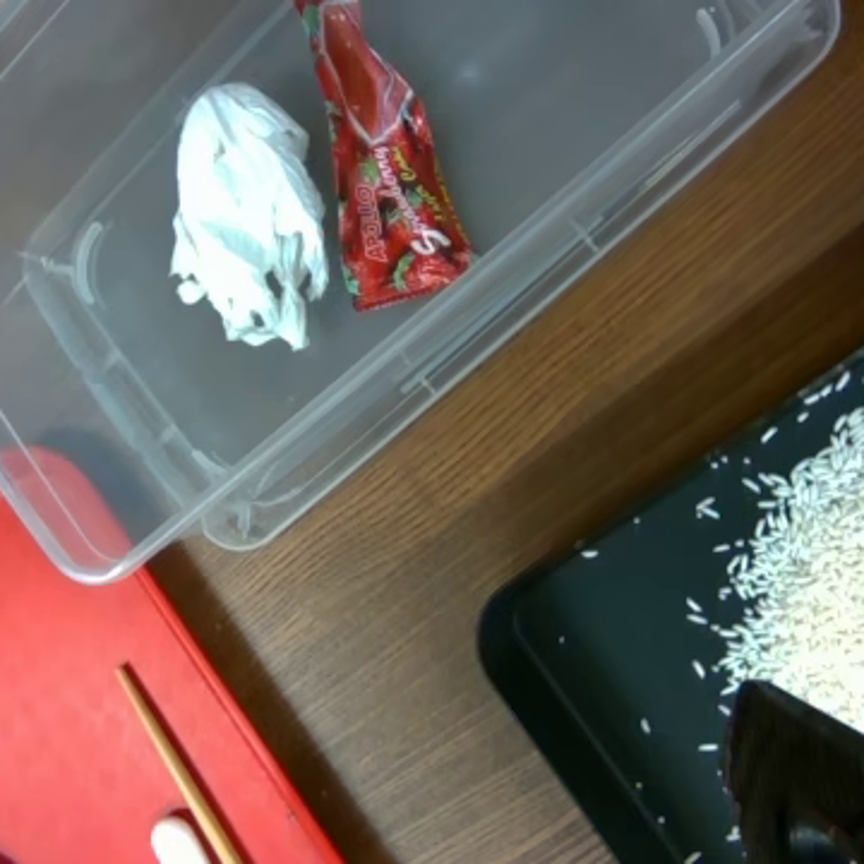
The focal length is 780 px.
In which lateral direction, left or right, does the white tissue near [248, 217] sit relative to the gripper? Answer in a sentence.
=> The side of the gripper that the white tissue near [248, 217] is on is the left.
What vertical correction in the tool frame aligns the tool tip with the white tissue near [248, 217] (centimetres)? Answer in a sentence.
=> From the hand camera's perspective, the white tissue near [248, 217] is offset from the gripper centerline by 1.8 centimetres up.
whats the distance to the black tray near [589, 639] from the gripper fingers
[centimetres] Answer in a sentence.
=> Measured at the fingertips, my distance to the black tray is 23.6 centimetres.
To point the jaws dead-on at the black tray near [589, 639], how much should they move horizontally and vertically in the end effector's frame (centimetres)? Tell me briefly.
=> Move the gripper 9.3 centimetres right and 13.1 centimetres down.
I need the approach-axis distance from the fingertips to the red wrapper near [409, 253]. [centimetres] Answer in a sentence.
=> Along the tool axis, the red wrapper sits beyond the tool tip by 23.2 centimetres.
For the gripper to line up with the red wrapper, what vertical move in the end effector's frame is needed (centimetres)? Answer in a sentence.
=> In the eye-in-hand camera, the up/down gap between the gripper's aim and the red wrapper is 0.8 centimetres up.
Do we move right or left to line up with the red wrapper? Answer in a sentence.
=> Relative to the end effector, the red wrapper falls on the right.
